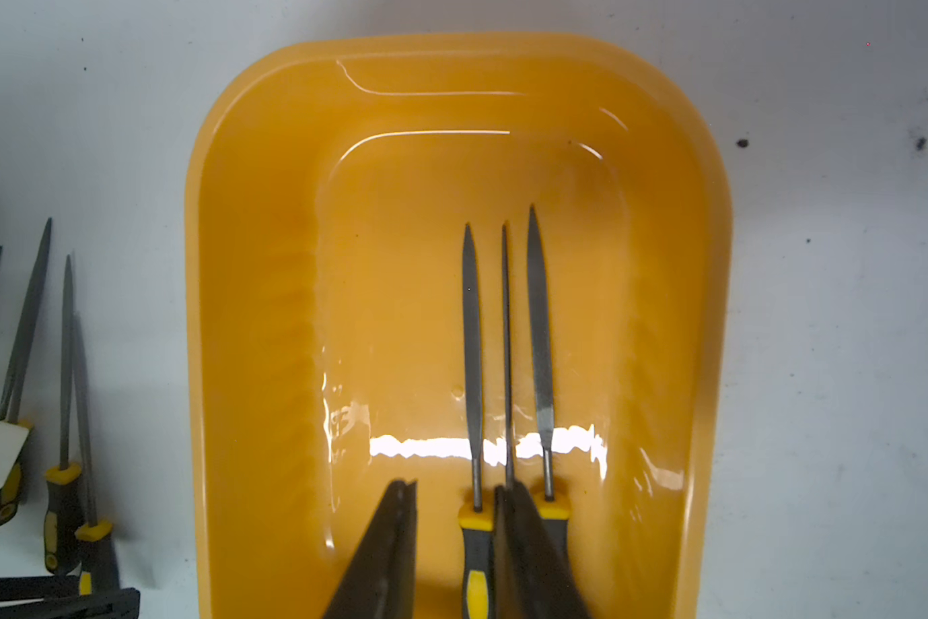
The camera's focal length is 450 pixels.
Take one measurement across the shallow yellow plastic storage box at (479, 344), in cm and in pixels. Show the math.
Actual span: about 17.3 cm
Edge pixels: (189, 344), (721, 344)
Span in pixels = 721 - 189 = 532 px
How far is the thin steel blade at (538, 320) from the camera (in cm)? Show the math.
Actual span: about 11.8 cm
Edge pixels: (533, 206), (548, 500)
Span in pixels = sqrt((548 - 533)^2 + (500 - 206)^2) = 294 px
Depth = focal length * actual span / span in pixels = 450 * 11.8 / 294 = 18.1 cm
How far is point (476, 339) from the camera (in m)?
0.20
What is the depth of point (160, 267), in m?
0.24
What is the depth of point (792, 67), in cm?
16.6
